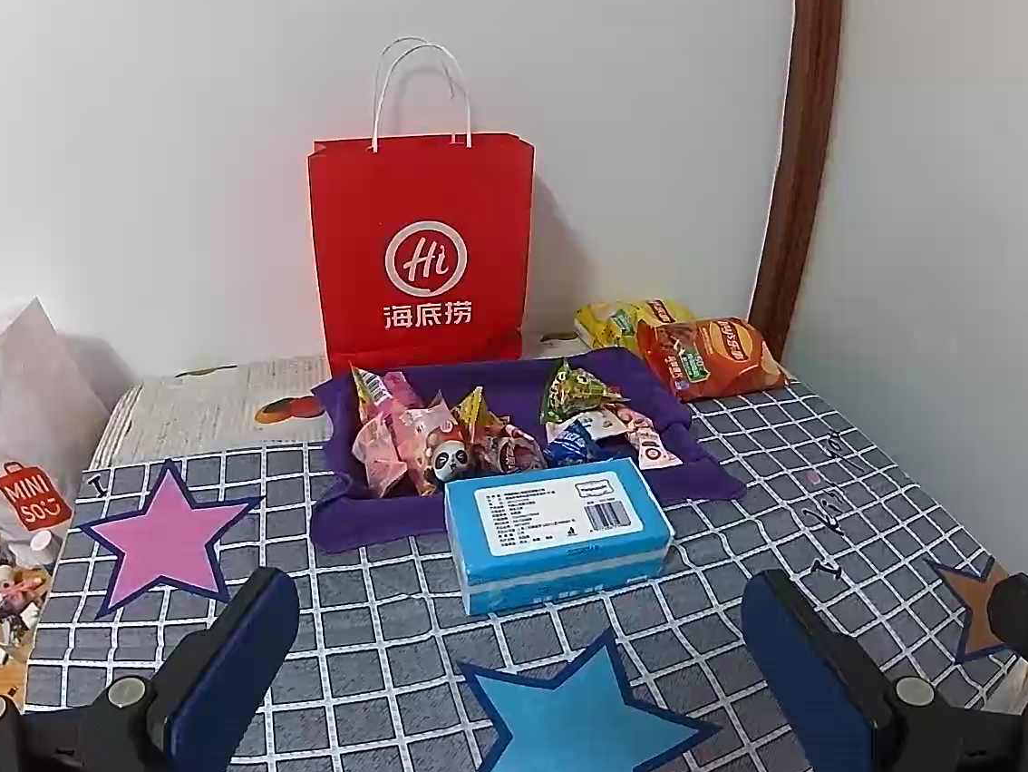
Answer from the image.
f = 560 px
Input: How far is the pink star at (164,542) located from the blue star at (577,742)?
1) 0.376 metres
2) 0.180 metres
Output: 1
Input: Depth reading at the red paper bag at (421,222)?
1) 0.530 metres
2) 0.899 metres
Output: 1
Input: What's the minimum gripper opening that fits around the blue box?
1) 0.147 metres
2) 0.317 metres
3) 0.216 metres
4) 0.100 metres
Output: 4
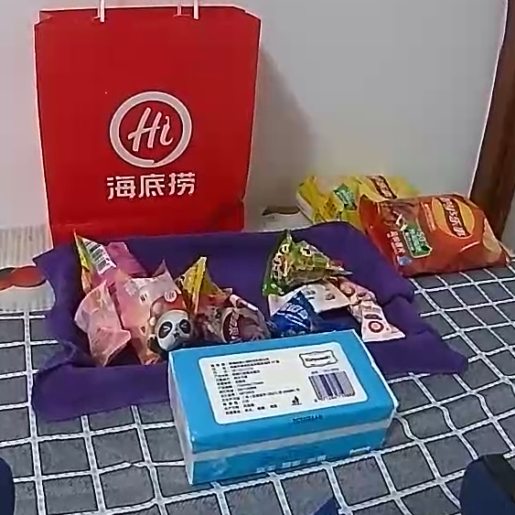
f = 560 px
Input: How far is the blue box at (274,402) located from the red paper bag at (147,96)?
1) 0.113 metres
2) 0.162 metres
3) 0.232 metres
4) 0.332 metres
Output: 4
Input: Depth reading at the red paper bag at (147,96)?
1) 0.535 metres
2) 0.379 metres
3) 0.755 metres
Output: 1
